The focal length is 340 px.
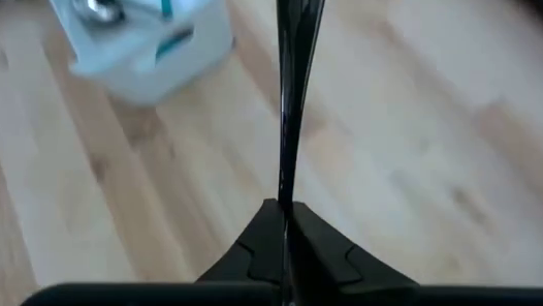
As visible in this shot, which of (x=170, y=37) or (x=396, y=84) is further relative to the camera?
(x=396, y=84)

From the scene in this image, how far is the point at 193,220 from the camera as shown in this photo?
0.28 metres

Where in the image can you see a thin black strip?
[292,74]

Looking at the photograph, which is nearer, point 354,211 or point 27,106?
point 354,211

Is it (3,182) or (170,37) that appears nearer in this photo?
(170,37)

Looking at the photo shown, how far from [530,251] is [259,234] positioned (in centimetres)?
25.3

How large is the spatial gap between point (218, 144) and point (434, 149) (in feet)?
0.59

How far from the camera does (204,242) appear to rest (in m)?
0.28

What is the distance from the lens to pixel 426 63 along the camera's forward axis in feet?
0.97

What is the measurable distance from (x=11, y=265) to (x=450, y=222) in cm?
38.3

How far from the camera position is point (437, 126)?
0.912 feet

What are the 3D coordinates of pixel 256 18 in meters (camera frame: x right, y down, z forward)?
(-0.015, -0.134, 0.336)

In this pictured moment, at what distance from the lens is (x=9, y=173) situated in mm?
328

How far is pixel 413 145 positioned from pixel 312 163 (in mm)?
82

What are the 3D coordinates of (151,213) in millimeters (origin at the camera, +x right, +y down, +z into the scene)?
(-107, 54, 292)

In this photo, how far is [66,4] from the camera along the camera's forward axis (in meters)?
0.32

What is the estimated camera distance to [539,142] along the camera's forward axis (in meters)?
0.26

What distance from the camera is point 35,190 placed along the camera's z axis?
1.040ft
